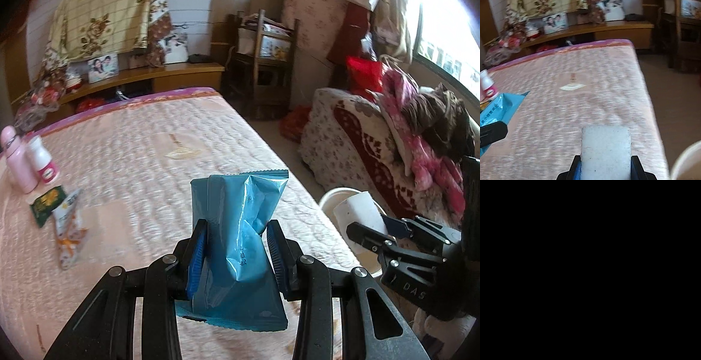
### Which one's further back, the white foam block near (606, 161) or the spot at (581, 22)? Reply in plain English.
Of the white foam block near (606, 161) and the spot at (581, 22), the more distant from the viewpoint is the spot at (581, 22).

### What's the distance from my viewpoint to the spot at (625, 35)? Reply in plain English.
In camera coordinates, the spot at (625, 35) has a depth of 52.8 inches.

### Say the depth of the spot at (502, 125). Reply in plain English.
The spot at (502, 125) sits 5.0 inches from the camera.

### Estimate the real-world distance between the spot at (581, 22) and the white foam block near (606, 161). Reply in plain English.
Taking depth into account, the spot at (581, 22) and the white foam block near (606, 161) are 66.5 inches apart.

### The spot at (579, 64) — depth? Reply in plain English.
In camera coordinates, the spot at (579, 64) has a depth of 21.0 inches.

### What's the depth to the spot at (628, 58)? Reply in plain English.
The spot at (628, 58) sits 20.2 inches from the camera.

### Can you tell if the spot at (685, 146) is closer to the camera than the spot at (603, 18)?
yes

